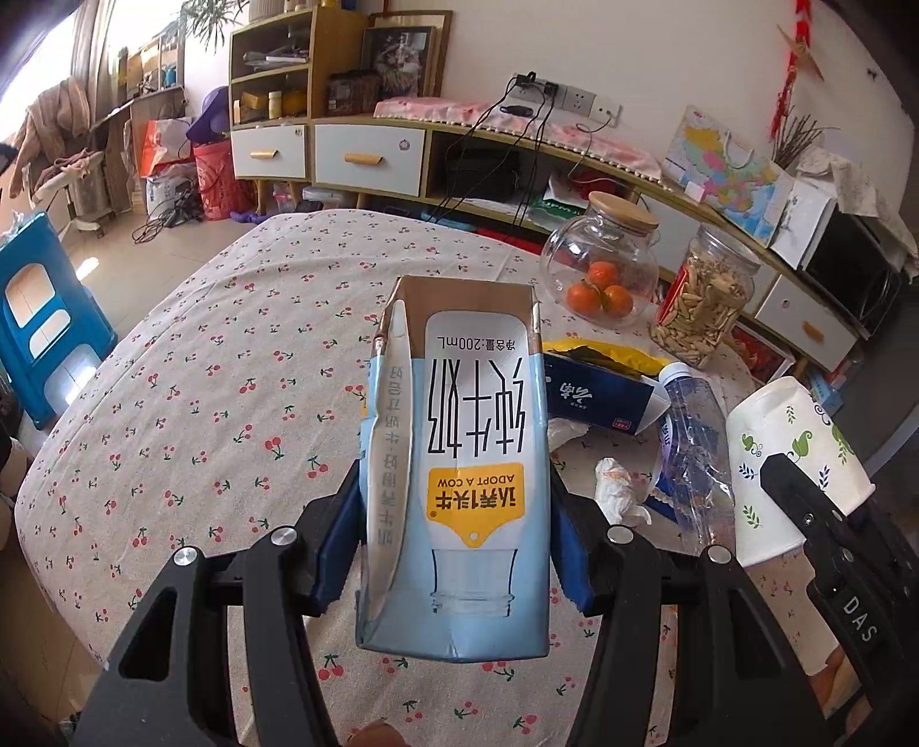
Input: How wide is the light-blue milk carton at x=460, y=459 where the fingers would close on it?
Output: 5.3 centimetres
Input: the light-blue milk carton at x=460, y=459 or the dark-blue carton at x=596, y=397 nearer to camera
Output: the light-blue milk carton
Input: Guess how far the cherry-print table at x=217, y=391 is from the lens.
Output: 24.6 centimetres
Input: Which of the crumpled white wrapper at x=616, y=493 and the yellow wrapper at x=610, y=350 is at the greater distance from the camera?
Output: the yellow wrapper
